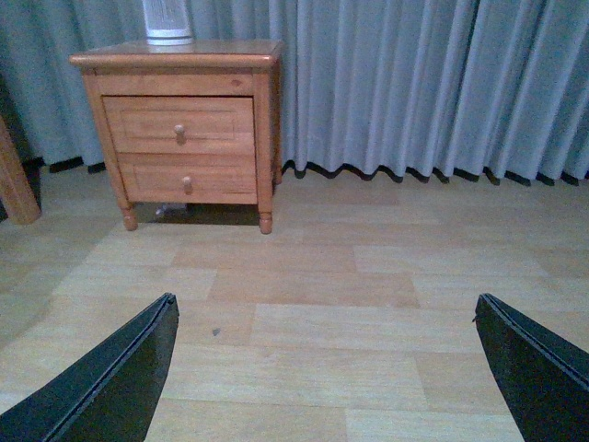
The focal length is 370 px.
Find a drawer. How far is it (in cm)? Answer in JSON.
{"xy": [148, 124], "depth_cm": 90.5}
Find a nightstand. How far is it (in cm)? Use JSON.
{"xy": [187, 114], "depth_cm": 89.4}
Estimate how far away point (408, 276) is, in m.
0.961
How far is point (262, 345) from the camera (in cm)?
76.1
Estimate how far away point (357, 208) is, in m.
1.255
